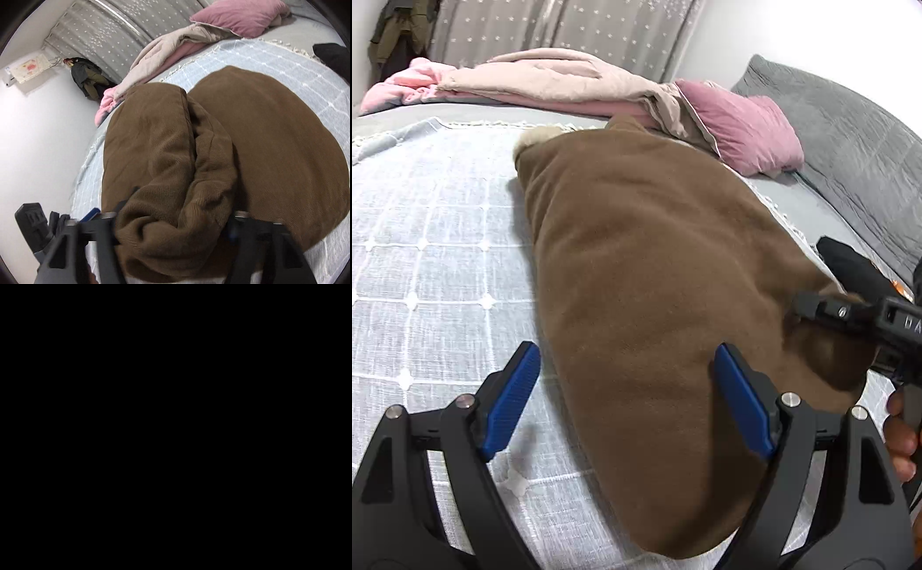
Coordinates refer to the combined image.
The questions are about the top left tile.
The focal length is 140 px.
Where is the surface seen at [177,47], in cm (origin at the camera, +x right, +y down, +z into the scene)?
(1.3, -55.8, 55.7)

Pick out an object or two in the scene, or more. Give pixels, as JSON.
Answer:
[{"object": "white wall", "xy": [43, 142]}]

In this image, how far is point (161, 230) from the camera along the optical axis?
0.06 m

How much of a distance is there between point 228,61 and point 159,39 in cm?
84.2

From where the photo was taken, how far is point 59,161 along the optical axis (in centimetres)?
100.5

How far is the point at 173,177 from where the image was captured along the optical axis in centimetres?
9.4

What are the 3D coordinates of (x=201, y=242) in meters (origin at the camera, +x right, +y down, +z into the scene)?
(0.015, 0.053, 0.065)

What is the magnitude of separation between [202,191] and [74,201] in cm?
72.0

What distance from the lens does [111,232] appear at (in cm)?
6.1

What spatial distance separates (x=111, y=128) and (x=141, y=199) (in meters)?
0.17

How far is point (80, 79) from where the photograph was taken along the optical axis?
142.7 centimetres

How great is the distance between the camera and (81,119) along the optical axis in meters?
1.43

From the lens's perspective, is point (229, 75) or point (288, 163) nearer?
point (288, 163)

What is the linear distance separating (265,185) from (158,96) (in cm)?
15.8

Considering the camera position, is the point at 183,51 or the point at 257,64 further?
the point at 183,51

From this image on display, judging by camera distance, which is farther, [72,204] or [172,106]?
[72,204]

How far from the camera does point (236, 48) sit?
0.35 m

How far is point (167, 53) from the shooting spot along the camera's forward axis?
58.2 cm
